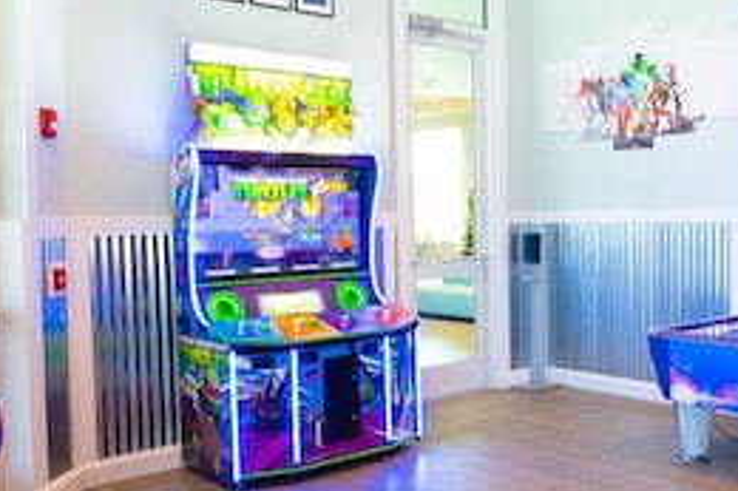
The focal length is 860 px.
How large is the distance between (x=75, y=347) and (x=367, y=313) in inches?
55.0

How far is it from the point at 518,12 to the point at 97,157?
10.9 feet

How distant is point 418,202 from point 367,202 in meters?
1.10

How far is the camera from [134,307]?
4.39 metres

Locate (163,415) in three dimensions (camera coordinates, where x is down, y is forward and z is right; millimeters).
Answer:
(861, 4505, -1005)

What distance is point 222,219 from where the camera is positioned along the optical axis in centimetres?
431

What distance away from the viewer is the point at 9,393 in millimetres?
3935

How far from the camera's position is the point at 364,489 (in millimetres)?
4001

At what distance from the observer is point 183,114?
4618 millimetres

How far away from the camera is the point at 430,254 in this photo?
5.86m

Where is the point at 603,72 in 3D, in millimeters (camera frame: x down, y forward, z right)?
(-1208, 5807, 1650)

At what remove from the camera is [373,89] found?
527 cm

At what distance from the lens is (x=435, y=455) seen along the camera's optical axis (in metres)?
4.48

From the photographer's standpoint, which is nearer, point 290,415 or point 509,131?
point 290,415

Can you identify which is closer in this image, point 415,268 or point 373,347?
point 373,347

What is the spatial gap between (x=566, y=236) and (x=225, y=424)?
9.96 ft

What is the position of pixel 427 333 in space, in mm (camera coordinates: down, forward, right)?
(618, 6008, 437)

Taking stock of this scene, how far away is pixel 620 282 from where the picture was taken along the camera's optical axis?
573 cm

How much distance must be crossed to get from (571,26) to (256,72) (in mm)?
2578

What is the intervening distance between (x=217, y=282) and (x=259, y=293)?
222 millimetres
